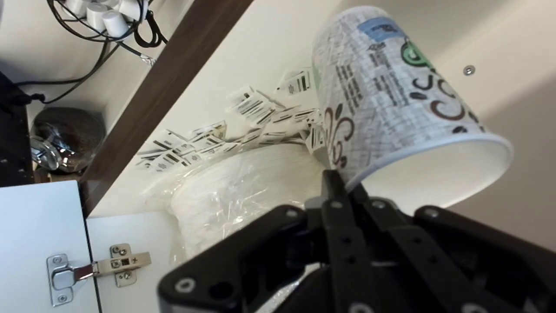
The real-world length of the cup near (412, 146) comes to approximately 13 cm.
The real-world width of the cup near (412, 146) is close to 7 cm.
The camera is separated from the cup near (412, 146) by 13 cm.
